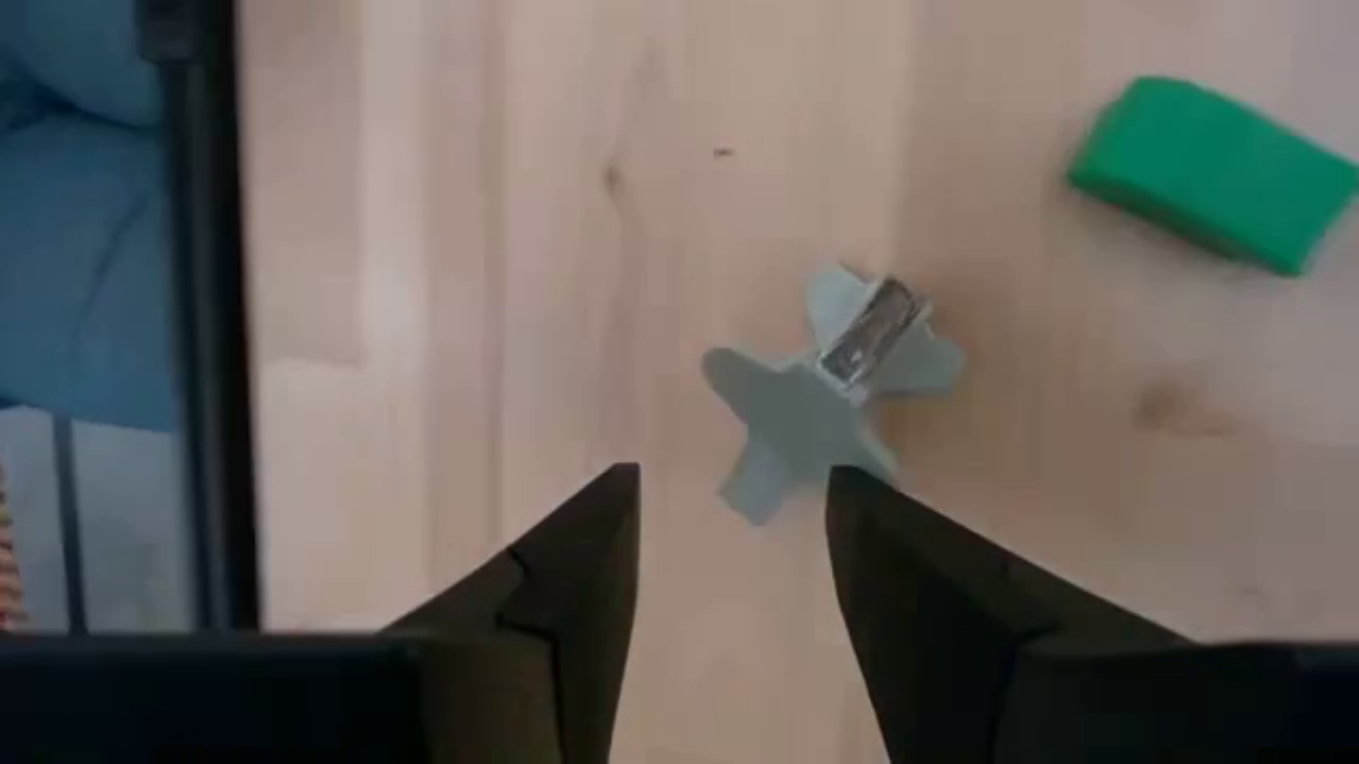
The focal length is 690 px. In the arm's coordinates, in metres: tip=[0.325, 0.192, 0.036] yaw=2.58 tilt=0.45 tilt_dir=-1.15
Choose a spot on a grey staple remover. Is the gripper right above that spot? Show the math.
Grey staple remover: at (829, 393)
Going straight down, the gripper lands at: (796, 449)
Gap right in the picture ≈ 0.007 m
Gap up in the picture ≈ 0.013 m
Picture right, in the arm's axes = (cos(yaw), sin(yaw)) = (cos(2.58), sin(2.58)) = (-0.846, 0.533)
Picture up, in the arm's axes = (-sin(yaw), cos(yaw)) = (-0.533, -0.846)
Move = gap right × picture right + gap up × picture up = 0.007 × (-0.846, 0.533) + 0.013 × (-0.533, -0.846) = (-0.013, -0.007) m
Target = tip + move = (0.325, 0.192) + (-0.013, -0.007) = (0.312, 0.185) m
Length of the move = √((-0.013)² + (-0.007)²) = 0.015 m
Lined up (within 0.02 m)? 0.015 < 0.02, so yes
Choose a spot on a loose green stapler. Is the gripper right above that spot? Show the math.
Loose green stapler: at (1211, 145)
Going straight down, the gripper lands at: (796, 449)
Gap right in the picture ≈ 0.065 m
Gap up in the picture ≈ 0.055 m
Picture right, in the arm's axes = (cos(yaw), sin(yaw)) = (cos(2.58), sin(2.58)) = (-0.846, 0.533)
Picture up, in the arm's axes = (-sin(yaw), cos(yaw)) = (-0.533, -0.846)
Move = gap right × picture right + gap up × picture up = 0.065 × (-0.846, 0.533) + 0.055 × (-0.533, -0.846) = (-0.084, -0.012) m
Target = tip + move = (0.325, 0.192) + (-0.084, -0.012) = (0.241, 0.180) m
Length of the move = √((-0.084)² + (-0.012)²) = 0.085 m
Lined up (within 0.02 m)? 0.085 ≥ 0.02, so no
